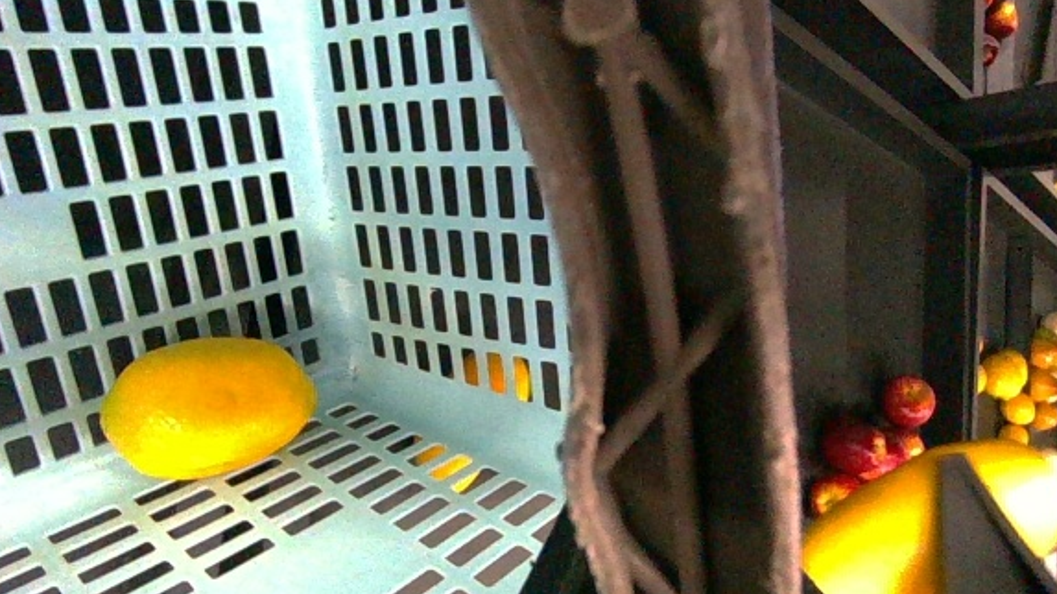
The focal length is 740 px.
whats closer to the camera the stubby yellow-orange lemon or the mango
the mango
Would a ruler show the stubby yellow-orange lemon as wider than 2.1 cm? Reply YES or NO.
YES
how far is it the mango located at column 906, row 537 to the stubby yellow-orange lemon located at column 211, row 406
about 24.4 cm
